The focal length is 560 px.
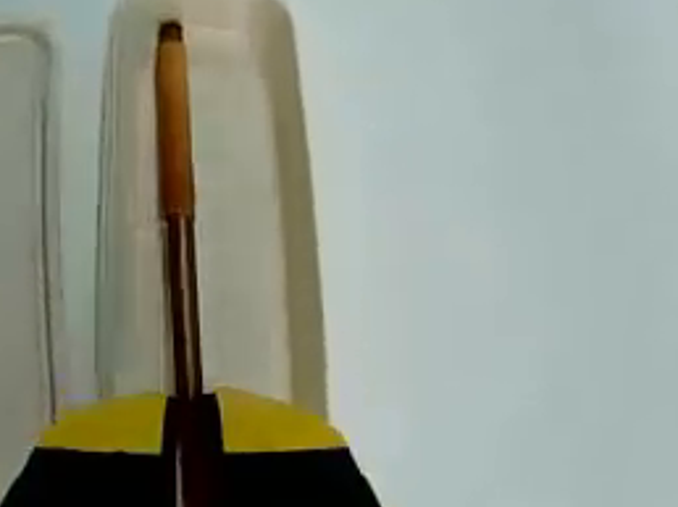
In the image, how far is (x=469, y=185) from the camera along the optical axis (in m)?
0.18

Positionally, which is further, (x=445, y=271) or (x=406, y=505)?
(x=445, y=271)

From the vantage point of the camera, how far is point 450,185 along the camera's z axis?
183 mm

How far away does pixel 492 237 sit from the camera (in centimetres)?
18.4

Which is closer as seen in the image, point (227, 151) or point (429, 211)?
point (227, 151)

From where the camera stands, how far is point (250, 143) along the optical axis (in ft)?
0.52

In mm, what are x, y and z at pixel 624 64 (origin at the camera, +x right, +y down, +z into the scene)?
(146, -81, 238)

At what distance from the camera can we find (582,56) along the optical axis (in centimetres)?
22.6

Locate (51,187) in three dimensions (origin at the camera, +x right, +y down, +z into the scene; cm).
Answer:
(-7.8, -1.7, 13.7)

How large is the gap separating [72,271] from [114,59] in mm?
68

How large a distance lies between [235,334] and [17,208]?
0.07m

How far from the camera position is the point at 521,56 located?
0.21 meters

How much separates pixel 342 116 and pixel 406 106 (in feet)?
0.08

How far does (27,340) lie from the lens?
5.00 inches

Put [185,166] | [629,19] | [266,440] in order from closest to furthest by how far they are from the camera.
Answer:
[266,440]
[185,166]
[629,19]

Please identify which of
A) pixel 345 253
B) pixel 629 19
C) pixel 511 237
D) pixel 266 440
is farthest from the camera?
pixel 629 19

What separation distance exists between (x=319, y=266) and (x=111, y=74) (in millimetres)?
84

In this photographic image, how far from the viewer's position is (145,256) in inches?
5.57

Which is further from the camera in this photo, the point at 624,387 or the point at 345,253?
the point at 624,387

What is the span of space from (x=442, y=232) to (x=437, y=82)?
55 millimetres

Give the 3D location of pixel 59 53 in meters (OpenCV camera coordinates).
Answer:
(-0.084, -0.061, 0.146)

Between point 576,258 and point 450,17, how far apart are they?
0.10 m

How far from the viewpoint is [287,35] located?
0.521 ft
